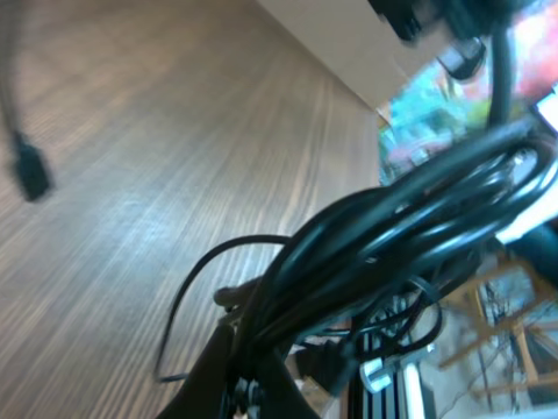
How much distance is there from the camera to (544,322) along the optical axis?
2177 millimetres

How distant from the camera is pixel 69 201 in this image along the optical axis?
29.1cm

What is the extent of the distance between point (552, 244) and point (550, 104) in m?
1.089

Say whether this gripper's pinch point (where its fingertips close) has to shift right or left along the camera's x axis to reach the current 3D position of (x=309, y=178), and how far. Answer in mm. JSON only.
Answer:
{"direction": "right", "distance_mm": 53}

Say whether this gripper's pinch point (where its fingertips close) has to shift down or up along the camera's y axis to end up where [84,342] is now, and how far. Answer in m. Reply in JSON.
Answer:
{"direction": "down", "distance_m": 0.057}

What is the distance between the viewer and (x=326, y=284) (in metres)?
0.090

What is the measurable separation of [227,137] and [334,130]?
293 mm

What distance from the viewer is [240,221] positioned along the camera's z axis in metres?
0.413

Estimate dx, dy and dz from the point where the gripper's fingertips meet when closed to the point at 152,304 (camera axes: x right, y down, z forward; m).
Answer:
(-0.092, 0.042, 0.200)

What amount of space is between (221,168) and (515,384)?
225.7 centimetres

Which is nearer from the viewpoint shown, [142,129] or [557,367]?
[142,129]

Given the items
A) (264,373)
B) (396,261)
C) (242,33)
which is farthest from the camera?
(242,33)

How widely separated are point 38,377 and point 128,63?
0.346 metres

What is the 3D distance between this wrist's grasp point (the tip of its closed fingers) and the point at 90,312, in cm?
21.1

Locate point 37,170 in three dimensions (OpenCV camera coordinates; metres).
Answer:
(-0.195, -0.032, 0.286)

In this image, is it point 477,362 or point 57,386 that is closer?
point 57,386

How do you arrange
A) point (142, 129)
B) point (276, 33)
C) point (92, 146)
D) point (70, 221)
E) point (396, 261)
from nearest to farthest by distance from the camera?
point (396, 261)
point (70, 221)
point (92, 146)
point (142, 129)
point (276, 33)

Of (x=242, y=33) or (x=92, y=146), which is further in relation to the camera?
(x=242, y=33)

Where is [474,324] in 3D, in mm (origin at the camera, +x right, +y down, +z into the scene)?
(1085, 640, 2195)

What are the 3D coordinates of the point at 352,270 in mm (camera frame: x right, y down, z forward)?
(17, 14, 90)

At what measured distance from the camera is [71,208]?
28.9cm

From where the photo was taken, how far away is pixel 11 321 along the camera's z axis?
0.223 m

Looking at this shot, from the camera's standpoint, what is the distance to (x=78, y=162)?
315 millimetres

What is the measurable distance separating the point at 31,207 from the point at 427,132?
249.9cm

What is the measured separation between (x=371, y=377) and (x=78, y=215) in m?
0.316

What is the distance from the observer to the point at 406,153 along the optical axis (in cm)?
257.9

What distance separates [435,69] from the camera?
2221 millimetres
